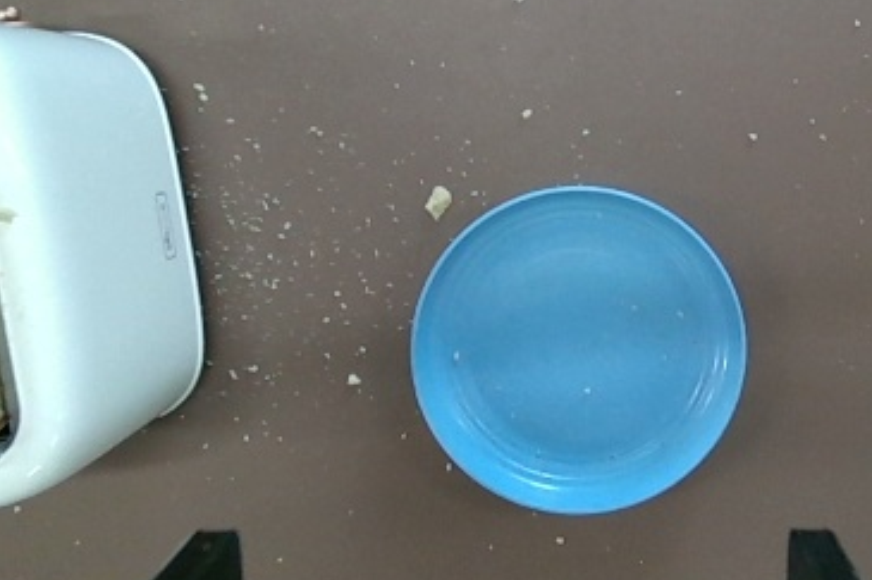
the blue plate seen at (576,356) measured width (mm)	196
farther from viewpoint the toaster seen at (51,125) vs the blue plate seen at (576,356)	blue plate
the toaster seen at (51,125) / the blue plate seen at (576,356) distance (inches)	12.1
